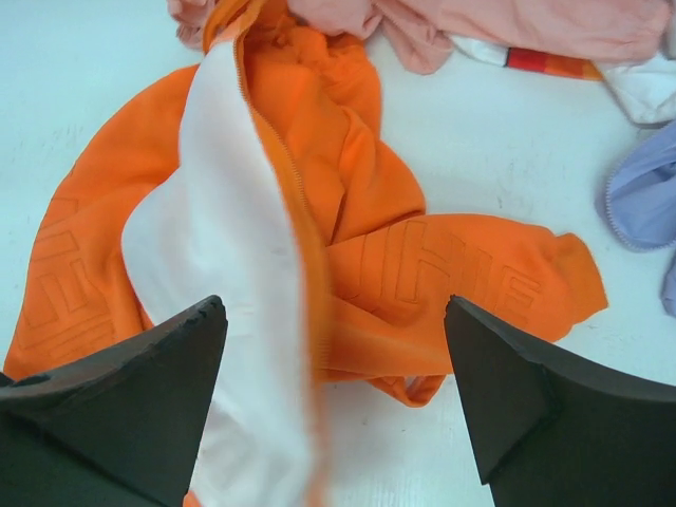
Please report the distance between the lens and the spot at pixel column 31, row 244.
50.5 centimetres.
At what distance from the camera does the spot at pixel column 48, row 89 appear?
56.6 centimetres.
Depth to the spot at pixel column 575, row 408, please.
6.9 centimetres.
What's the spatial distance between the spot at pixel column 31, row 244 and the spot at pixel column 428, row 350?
49.8 centimetres.
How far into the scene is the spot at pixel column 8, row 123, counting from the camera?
56.4 centimetres.
